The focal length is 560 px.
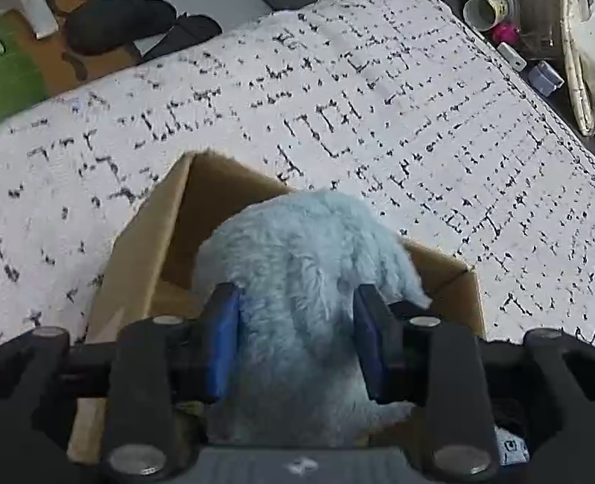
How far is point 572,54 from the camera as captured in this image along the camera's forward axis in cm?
82.0

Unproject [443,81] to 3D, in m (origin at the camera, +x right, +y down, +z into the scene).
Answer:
(0.162, -0.174, 0.580)

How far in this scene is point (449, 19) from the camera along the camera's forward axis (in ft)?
2.295

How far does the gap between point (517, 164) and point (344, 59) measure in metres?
0.232

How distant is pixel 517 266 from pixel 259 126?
254 mm

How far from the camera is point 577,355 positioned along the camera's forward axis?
0.088 metres

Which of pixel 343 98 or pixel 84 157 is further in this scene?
pixel 343 98

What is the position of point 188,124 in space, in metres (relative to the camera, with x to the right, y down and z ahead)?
(-0.071, -0.075, 0.348)

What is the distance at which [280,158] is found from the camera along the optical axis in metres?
0.388

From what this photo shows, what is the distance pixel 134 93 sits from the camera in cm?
33.8

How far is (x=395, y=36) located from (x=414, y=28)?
7.9 cm

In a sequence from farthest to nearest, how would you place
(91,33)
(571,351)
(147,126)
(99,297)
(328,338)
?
(91,33)
(147,126)
(99,297)
(328,338)
(571,351)

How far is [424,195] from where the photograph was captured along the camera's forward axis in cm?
45.1

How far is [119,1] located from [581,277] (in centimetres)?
93.8

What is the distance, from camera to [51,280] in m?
0.250

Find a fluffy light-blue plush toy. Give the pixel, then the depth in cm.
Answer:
[299, 265], 14.8 cm

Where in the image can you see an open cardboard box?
(188, 235)

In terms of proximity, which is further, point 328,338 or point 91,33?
point 91,33

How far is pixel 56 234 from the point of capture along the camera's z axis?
0.262 m
